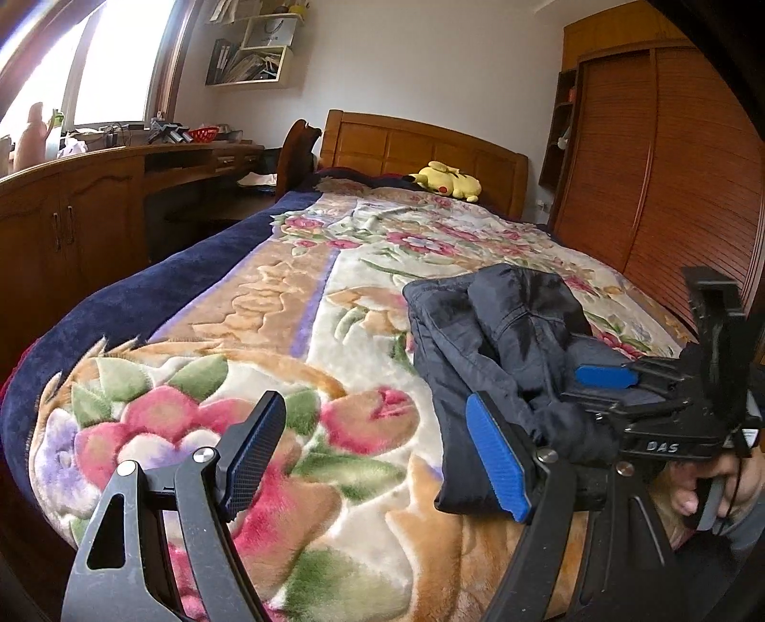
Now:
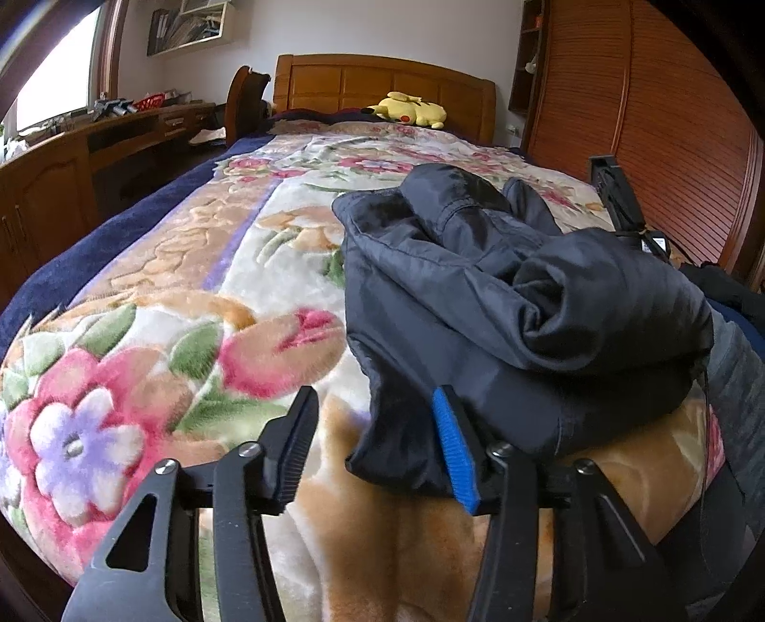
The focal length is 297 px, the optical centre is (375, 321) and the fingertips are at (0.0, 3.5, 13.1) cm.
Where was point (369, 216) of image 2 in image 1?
[441, 312]
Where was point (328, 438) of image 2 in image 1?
[415, 484]
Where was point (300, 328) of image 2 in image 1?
[383, 403]
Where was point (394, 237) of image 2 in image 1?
[465, 344]
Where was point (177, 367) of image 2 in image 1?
[285, 424]
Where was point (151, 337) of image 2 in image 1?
[251, 392]
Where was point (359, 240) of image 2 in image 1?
[436, 336]
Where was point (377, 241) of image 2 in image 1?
[451, 344]
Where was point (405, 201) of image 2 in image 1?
[468, 300]
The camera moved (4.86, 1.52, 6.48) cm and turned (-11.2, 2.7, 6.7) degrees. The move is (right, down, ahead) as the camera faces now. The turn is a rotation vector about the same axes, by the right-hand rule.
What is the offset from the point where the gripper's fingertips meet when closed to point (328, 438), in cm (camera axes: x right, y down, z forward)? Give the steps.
Match in image 1: (415, 484)
Lens distortion: too large to triangulate
Depth by eye ≈ 12.4 cm
Right of the camera ≈ -2.1 cm
Down from the camera ≈ 5.2 cm
Offset = (right, down, depth) - fingertips = (-2.1, 5.2, 12.4) - (0.0, 3.5, 13.1) = (-2.1, 1.7, -0.7) cm
Would closing now pinch that exact spot? maybe
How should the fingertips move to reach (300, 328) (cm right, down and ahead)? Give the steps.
Match in image 1: (383, 403)
Lens distortion: small
With the camera's turn undone = (383, 403) rotated by (11.2, -2.7, -6.7) degrees = (375, 342)
Parallax in x = 375 - 300 = 75 px
Pixels from centre = 375 - 375 = 0 px
Depth = (focal length * move right - pixels from centre * move ahead) / parallax = (297 * 4.86 - 0 * 6.48) / 75 = (1443.42 - 0) / 75 = 1443.42 / 75 = 19.2 cm
Right of the camera = (x - centre x) * depth / focal length = (300 - 375) * 19.2 / 297 = -4.8 cm
Down from the camera = (y - centre y) * depth / focal length = (328 - 321) * 19.2 / 297 = 0.5 cm
Offset = (right, down, depth) - fingertips = (-4.8, 0.5, 19.2) - (0.0, 3.5, 13.1) = (-4.8, -3.0, 6.1) cm
Would closing now pinch that exact spot? no
